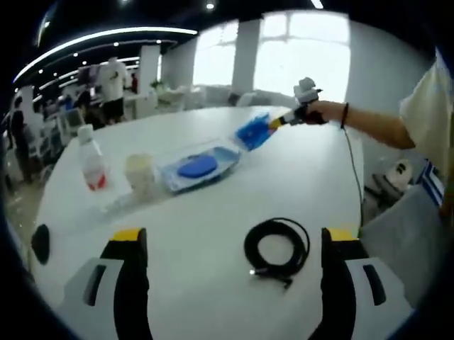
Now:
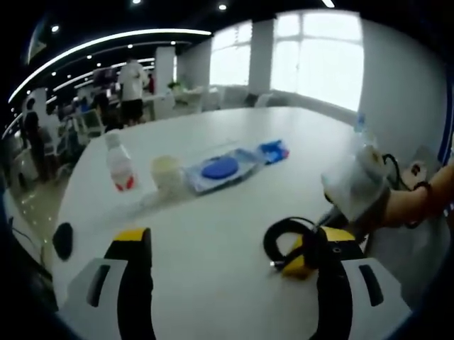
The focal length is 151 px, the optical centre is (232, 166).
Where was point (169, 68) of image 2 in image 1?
[154, 67]
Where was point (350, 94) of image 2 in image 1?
[335, 94]
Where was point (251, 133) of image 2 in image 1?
[231, 131]
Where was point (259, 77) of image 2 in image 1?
[243, 77]
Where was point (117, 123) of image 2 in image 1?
[100, 123]
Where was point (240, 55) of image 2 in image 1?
[225, 55]
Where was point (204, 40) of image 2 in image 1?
[190, 39]
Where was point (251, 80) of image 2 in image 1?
[235, 80]
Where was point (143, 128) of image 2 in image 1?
[123, 127]
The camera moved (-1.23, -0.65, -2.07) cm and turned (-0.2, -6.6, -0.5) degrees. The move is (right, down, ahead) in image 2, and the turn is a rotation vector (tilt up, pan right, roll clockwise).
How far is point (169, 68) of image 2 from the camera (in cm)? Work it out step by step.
In image 1: (154, 67)
Lens distortion: too large to triangulate
Depth by eye: about 434.4 cm
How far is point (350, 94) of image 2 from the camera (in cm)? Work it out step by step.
In image 1: (335, 94)
Lens distortion: too large to triangulate
Depth by eye: about 149.5 cm
